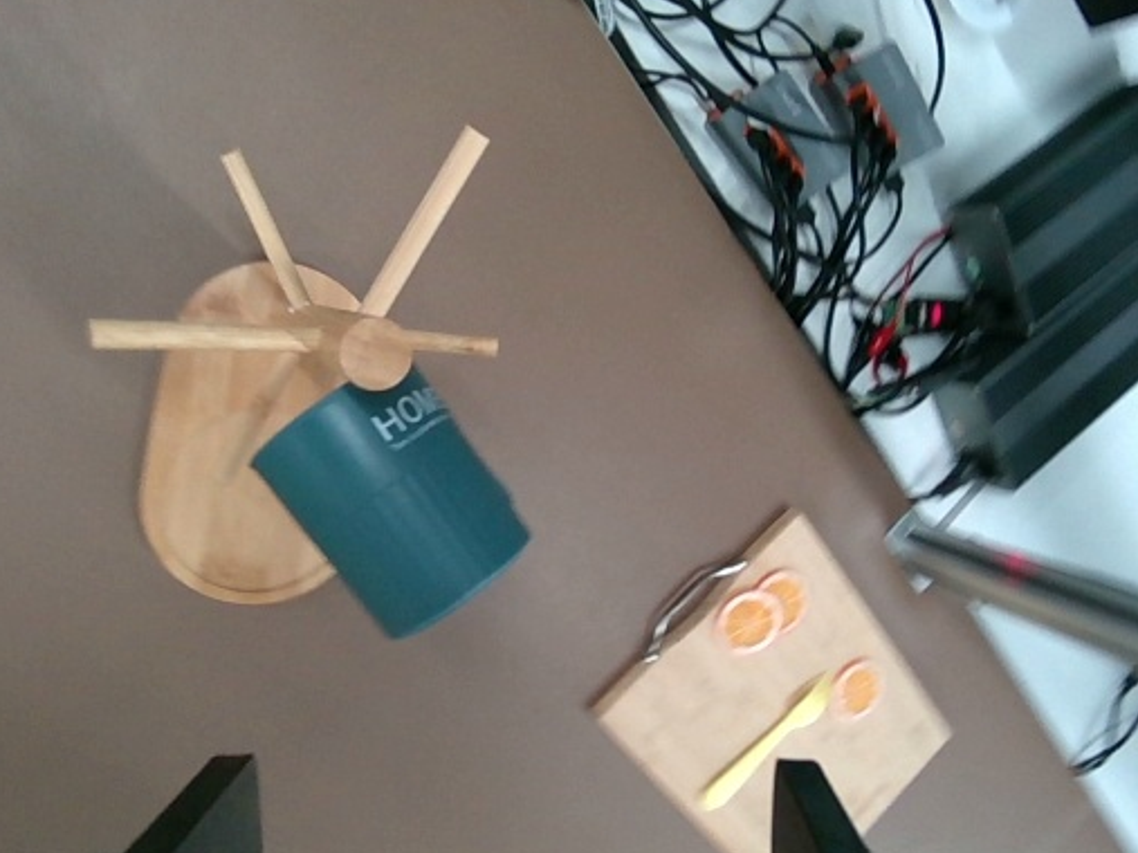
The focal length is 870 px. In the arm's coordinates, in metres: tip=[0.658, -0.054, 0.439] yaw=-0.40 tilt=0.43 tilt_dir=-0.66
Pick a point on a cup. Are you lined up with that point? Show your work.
Cup: pixel (396, 517)
Spot straight below the gripper: (337, 550)
Offset right in the image ≈ 0.021 m
Offset up in the image ≈ 0.014 m
Image right, in the arm's axes = (cos(yaw), sin(yaw)) = (cos(-0.40), sin(-0.40)) = (0.921, -0.389)
Image up, in the arm's axes = (-sin(yaw), cos(yaw)) = (0.389, 0.921)
Move = offset right × image right + offset up × image up = 0.021 × (0.921, -0.389) + 0.014 × (0.389, 0.921) = (0.025, 0.005) m
New position = tip + move = (0.658, -0.054) + (0.025, 0.005) = (0.683, -0.049) m
Distance to move = √(0.025² + 0.005²) = 0.025 m
Lined up (within 0.02 m)? 0.025 ≥ 0.02, so no
